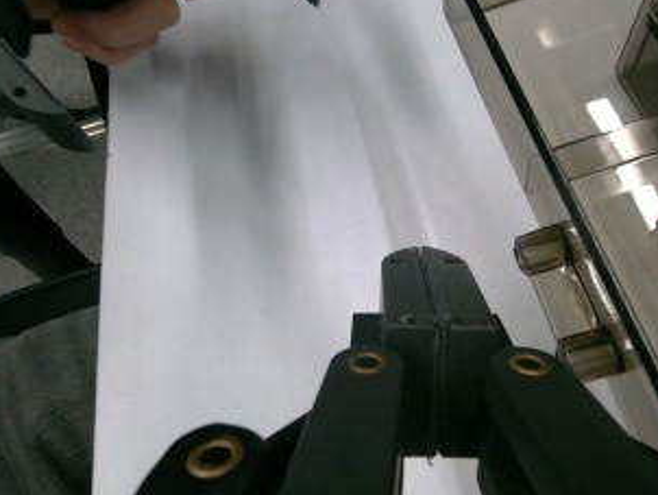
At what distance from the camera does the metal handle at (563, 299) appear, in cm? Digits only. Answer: 10.2
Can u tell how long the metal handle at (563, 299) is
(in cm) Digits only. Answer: 3.4
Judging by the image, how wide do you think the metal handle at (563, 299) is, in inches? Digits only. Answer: 0.5
